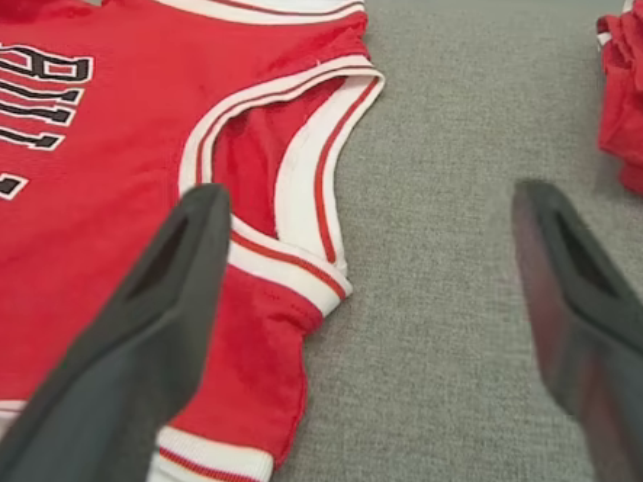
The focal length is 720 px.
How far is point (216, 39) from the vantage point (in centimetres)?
37.4

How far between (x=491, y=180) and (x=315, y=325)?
106mm

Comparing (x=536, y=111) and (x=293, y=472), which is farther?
(x=536, y=111)

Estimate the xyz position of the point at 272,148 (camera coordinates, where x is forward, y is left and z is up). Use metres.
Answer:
(0.305, 0.020, 0.040)

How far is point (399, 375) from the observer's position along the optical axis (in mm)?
239

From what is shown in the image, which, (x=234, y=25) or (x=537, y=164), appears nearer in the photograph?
(x=537, y=164)

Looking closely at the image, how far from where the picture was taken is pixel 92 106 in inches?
13.22

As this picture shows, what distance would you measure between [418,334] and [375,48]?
19.4 centimetres

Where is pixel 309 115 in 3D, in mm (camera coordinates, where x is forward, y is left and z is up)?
(330, 5, 59)

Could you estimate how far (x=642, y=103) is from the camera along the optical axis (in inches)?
10.37

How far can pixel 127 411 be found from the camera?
0.07 metres

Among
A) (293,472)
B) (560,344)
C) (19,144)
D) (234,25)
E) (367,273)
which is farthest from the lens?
(234,25)

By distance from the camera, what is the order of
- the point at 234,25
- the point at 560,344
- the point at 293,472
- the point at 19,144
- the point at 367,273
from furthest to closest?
the point at 234,25 → the point at 19,144 → the point at 367,273 → the point at 293,472 → the point at 560,344

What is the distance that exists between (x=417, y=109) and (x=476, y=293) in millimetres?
114

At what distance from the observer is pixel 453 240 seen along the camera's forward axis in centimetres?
27.5

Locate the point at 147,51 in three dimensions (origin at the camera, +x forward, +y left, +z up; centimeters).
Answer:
(36.8, 9.0, 9.9)

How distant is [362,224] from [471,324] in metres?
0.06

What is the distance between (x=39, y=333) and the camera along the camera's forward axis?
25.2 centimetres

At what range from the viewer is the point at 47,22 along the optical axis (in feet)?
1.35

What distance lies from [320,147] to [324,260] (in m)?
0.08

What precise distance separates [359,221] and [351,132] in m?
0.06

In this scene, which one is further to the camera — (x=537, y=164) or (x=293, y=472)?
(x=537, y=164)

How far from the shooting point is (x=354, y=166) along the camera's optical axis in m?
0.31
